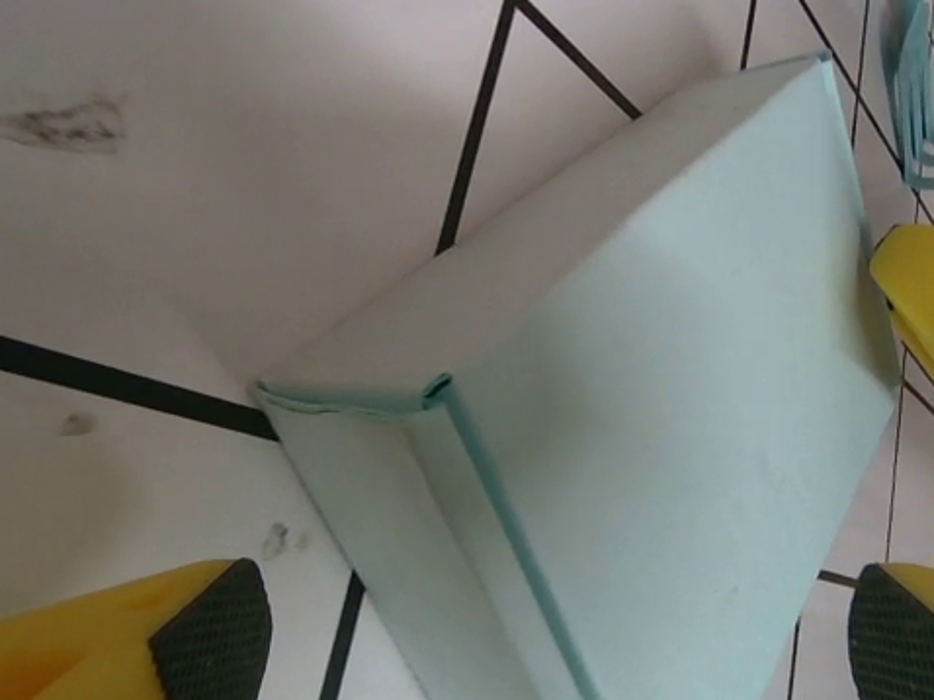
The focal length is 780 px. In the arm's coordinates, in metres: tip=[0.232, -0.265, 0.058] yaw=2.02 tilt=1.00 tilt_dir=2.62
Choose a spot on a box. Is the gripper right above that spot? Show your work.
Box: pixel (669, 411)
Where the gripper would land: (482, 577)
Gap right in the image ~ 0.040 m
Gap up in the image ~ 0.019 m
Image right, in the arm's axes = (cos(yaw), sin(yaw)) = (cos(2.02), sin(2.02)) = (-0.434, 0.901)
Image up, in the arm's axes = (-sin(yaw), cos(yaw)) = (-0.901, -0.434)
Move = gap right * image right + gap up * image up = 0.040 * (-0.434, 0.901) + 0.019 * (-0.901, -0.434) = (-0.034, 0.028) m
New position = tip + move = (0.232, -0.265) + (-0.034, 0.028) = (0.198, -0.237) m
Distance to move = sqrt((-0.034)**2 + 0.028**2) = 0.044 m
Lined up (within 0.02 m)? 0.044 >= 0.02, so no
